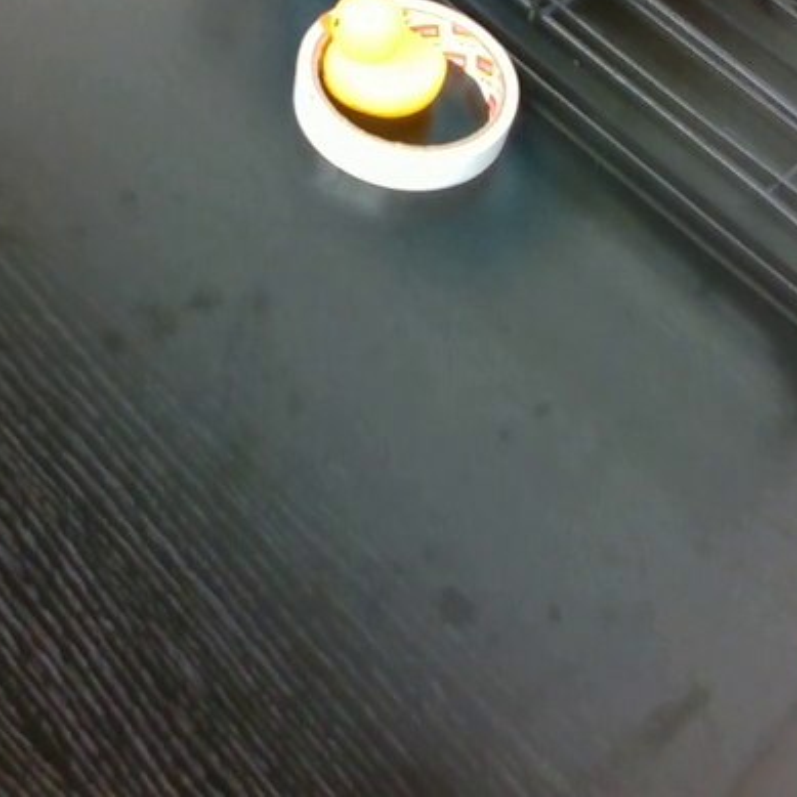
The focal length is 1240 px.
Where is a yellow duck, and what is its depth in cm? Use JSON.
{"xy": [382, 70], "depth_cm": 51.3}
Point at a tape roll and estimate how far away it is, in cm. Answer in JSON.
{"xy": [388, 162], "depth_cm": 49.9}
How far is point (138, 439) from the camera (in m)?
0.42
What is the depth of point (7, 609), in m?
0.39
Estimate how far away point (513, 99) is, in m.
0.53
